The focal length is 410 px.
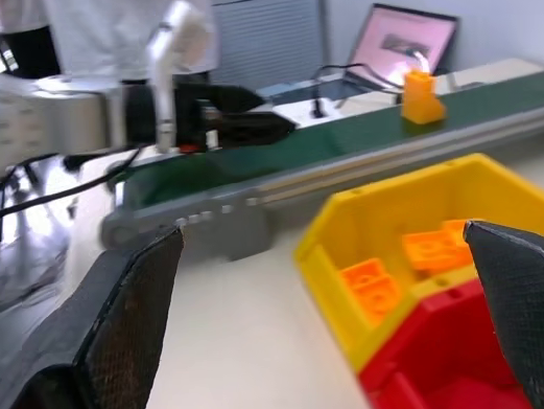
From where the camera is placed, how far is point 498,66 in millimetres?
752

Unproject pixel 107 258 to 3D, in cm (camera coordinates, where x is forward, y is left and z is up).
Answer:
(7.8, 3.1, -1.0)

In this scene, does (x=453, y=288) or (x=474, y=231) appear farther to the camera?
(x=453, y=288)

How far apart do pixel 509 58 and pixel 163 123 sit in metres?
0.77

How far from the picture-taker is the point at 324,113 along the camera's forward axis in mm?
589

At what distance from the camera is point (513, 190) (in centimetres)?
29.9

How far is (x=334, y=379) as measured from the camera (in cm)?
27.3

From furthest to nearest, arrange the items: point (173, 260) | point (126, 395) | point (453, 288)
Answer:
1. point (453, 288)
2. point (173, 260)
3. point (126, 395)

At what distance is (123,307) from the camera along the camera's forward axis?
69mm

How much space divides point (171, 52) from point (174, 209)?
0.12 metres

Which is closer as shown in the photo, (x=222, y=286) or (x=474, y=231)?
(x=474, y=231)

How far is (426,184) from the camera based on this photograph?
1.058ft

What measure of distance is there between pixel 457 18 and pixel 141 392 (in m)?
1.04

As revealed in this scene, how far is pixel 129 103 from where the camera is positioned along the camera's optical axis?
31.2 centimetres

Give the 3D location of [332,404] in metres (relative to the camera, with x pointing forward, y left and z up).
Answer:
(0.259, -0.038, -0.126)

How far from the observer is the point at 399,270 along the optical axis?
33.3 cm

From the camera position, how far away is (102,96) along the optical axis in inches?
11.87

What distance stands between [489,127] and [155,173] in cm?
33.0

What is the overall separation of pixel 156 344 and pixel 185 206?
26.6 centimetres

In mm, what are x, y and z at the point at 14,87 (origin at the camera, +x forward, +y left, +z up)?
(292, 182, 83)

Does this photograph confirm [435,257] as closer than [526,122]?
Yes

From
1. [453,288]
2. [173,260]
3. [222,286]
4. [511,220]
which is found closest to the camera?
[173,260]

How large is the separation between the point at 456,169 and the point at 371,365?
179 millimetres
